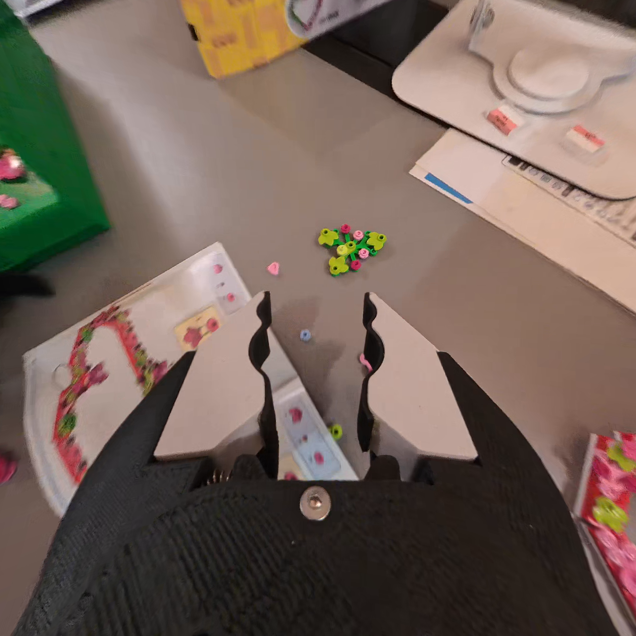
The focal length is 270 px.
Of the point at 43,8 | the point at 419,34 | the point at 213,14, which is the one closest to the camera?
the point at 213,14

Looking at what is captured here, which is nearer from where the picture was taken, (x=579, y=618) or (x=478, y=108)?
(x=579, y=618)

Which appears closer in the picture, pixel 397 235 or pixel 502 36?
pixel 397 235

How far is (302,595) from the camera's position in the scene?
1.57 inches

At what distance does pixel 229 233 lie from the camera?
225mm

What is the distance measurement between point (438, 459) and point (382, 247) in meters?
0.17

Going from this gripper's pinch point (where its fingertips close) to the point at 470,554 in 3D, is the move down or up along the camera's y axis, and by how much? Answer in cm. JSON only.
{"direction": "down", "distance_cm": 5.2}

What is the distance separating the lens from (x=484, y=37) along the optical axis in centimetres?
25.1

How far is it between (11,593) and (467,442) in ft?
0.94

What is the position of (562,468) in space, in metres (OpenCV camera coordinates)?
(0.149, 0.092, 0.162)

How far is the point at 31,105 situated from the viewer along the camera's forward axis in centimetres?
20.0

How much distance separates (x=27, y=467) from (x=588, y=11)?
7.690ft

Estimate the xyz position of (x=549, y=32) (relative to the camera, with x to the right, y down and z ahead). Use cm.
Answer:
(21.5, -26.5, 24.8)

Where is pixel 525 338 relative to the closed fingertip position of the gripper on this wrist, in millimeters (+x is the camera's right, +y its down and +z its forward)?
(144, 27, 31)

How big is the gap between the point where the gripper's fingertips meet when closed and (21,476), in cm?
24.1

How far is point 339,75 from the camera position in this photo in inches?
10.38

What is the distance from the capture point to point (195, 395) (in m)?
0.08

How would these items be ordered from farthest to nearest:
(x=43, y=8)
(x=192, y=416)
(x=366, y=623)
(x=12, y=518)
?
(x=43, y=8)
(x=12, y=518)
(x=192, y=416)
(x=366, y=623)

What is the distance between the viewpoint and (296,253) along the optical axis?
0.21 m

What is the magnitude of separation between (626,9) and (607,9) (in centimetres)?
1.5

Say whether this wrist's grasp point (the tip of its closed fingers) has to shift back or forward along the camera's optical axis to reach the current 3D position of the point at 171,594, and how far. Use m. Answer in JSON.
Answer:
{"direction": "back", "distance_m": 0.113}

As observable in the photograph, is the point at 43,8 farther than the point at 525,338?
Yes

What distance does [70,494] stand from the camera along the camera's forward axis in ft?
0.56

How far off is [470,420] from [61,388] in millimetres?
257

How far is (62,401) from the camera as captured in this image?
18.8cm

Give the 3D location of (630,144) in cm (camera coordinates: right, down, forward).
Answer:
(25.0, -13.9, 21.3)

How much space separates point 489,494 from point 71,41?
1.772 feet
